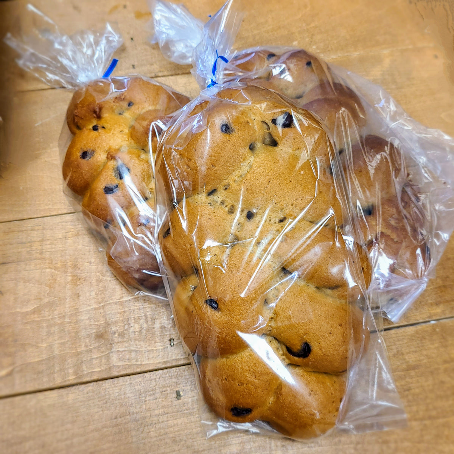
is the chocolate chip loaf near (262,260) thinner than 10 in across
Yes.

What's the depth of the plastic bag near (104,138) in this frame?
18.4 in.

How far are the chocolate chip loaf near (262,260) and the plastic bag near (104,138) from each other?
7.0 in.

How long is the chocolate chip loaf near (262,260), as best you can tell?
9.8 in.

